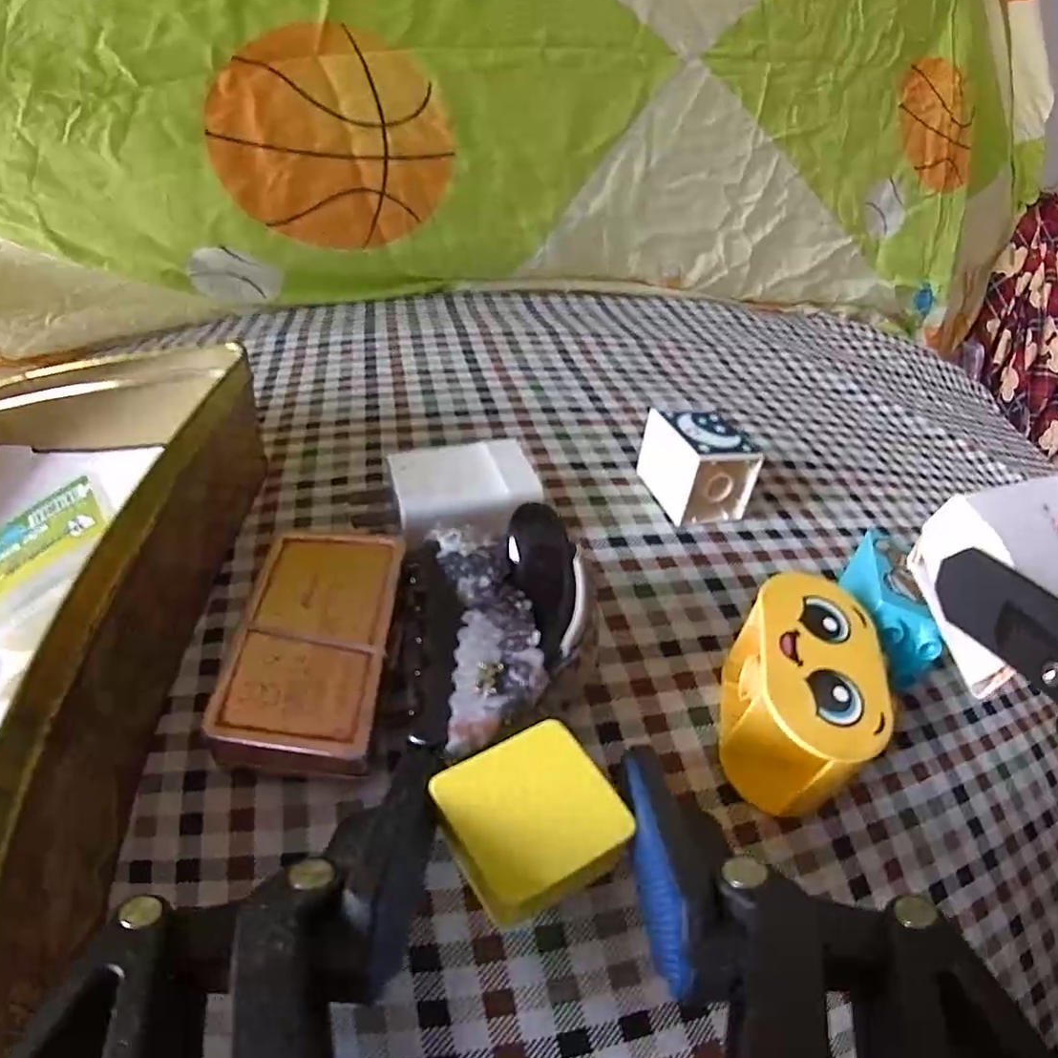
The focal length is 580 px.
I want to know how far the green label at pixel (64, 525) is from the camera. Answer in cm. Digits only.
13.9

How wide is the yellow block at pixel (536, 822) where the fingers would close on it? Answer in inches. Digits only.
1.2

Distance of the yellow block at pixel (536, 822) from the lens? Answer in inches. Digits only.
3.9

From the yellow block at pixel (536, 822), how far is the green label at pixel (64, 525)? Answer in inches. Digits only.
6.5

